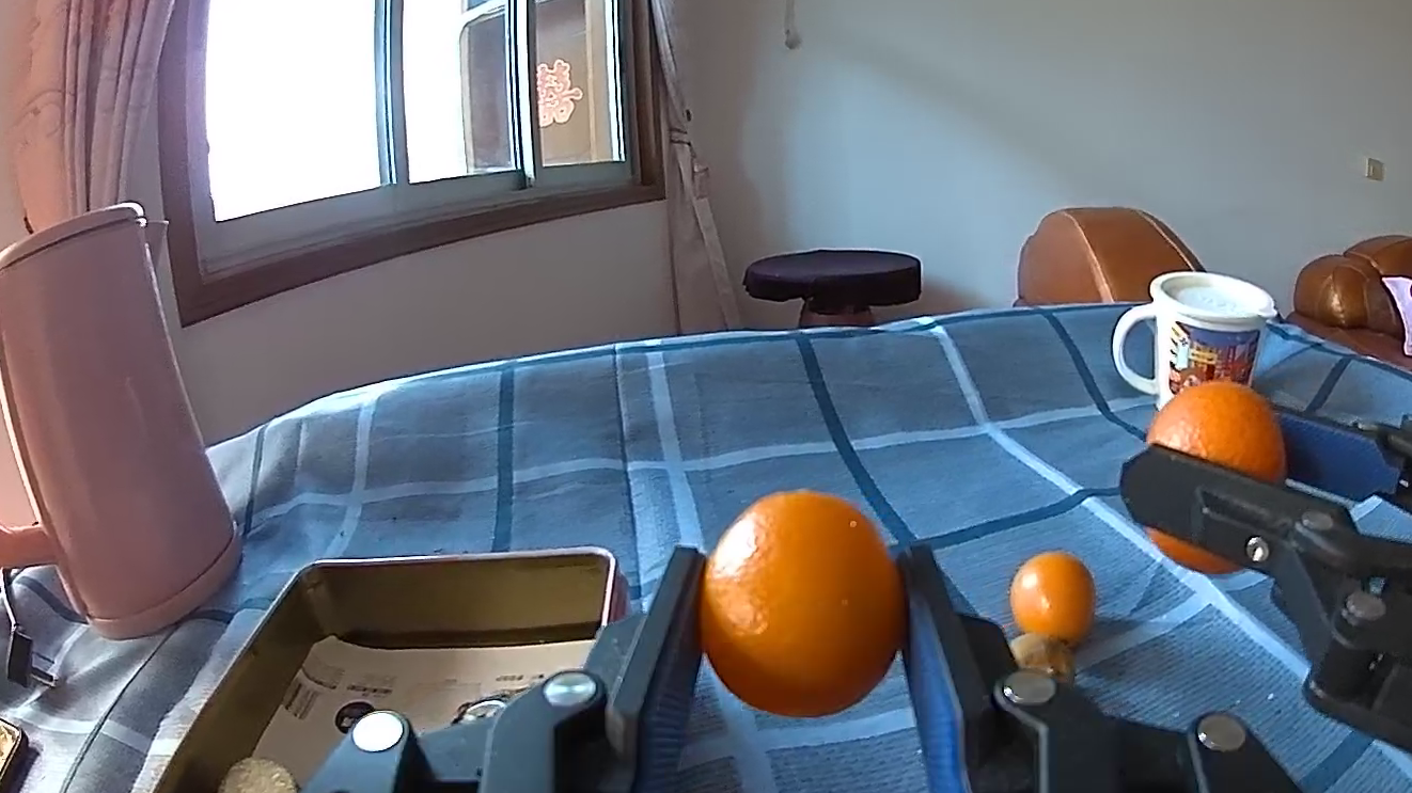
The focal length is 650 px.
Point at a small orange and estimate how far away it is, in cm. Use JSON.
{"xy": [803, 605], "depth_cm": 9.6}
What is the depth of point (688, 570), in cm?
10.7
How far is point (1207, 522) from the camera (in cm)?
10.9
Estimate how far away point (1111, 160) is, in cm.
217.3
